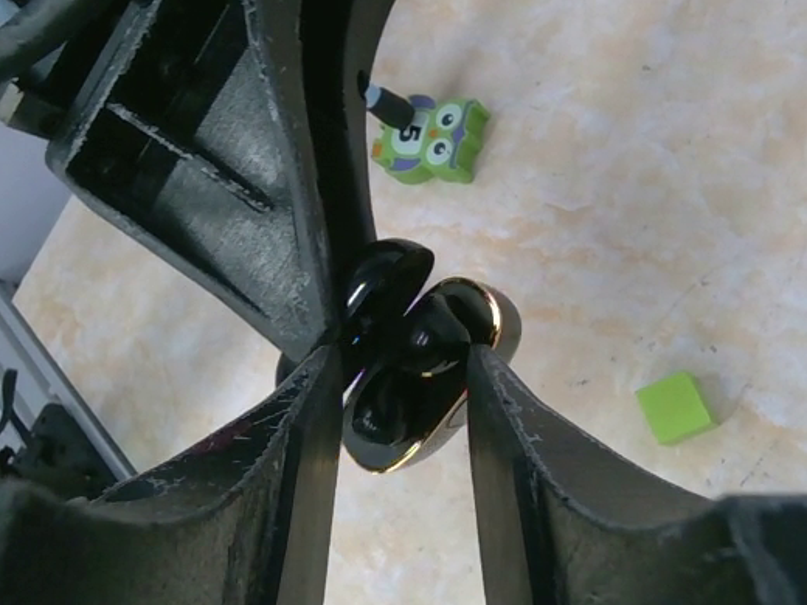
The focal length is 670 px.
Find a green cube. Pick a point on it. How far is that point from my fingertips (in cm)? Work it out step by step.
Where the fingertips would meet: at (404, 358), depth ≈ 14.9 cm
Green cube: at (675, 411), depth ≈ 29.2 cm
Forward = object depth - fingertip depth = 29.2 - 14.9 = 14.3 cm
Right of the fingertips ≈ 11.4 cm
Down from the fingertips ≈ 4.4 cm
Straight-line distance = sqrt(forward^2 + right^2 + down^2) = sqrt(14.3^2 + 11.4^2 + 4.4^2) = 18.8 cm
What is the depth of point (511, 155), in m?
0.40
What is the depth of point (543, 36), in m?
0.41
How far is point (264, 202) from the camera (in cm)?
15.6
